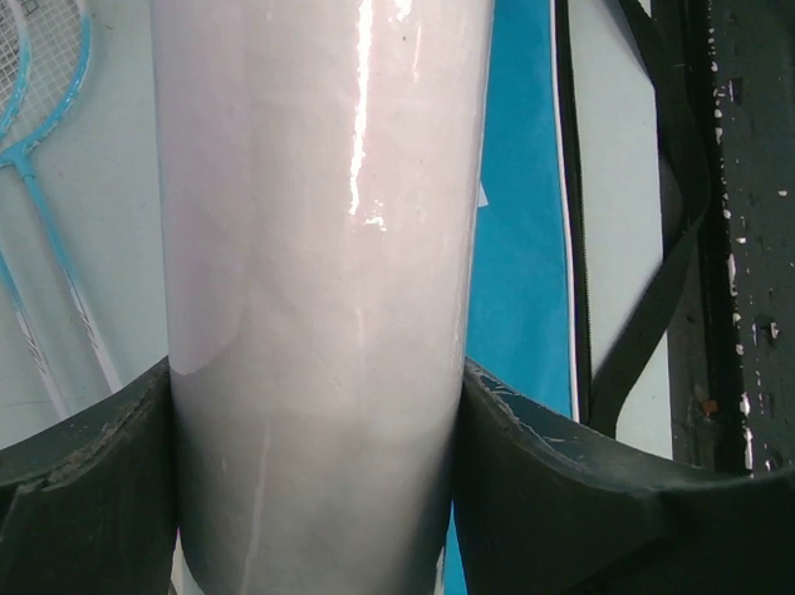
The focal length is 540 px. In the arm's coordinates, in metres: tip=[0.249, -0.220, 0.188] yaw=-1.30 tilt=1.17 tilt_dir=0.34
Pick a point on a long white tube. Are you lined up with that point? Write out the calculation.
Long white tube: pixel (319, 87)
Spot straight below the gripper: (318, 359)
Gap right in the picture ≈ 0.015 m
Gap up in the picture ≈ 0.027 m
Picture right, in the arm's axes = (cos(yaw), sin(yaw)) = (cos(-1.30), sin(-1.30)) = (0.267, -0.964)
Picture up, in the arm's axes = (-sin(yaw), cos(yaw)) = (0.964, 0.267)
Move = gap right × picture right + gap up × picture up = 0.015 × (0.267, -0.964) + 0.027 × (0.964, 0.267) = (0.030, -0.007) m
Goal = tip + move = (0.249, -0.220) + (0.030, -0.007) = (0.279, -0.227) m
Distance to move = √(0.030² + (-0.007)²) = 0.031 m
Lined up (within 0.02 m)? 0.031 ≥ 0.02, so no
